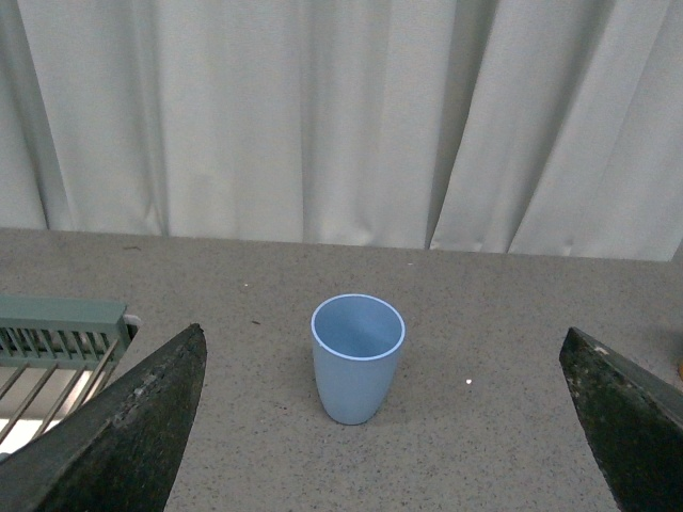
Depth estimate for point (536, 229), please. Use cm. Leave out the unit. 64.8
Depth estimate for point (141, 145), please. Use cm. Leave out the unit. 60.5
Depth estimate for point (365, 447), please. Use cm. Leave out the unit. 38.3
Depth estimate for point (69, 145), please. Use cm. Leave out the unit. 58.4
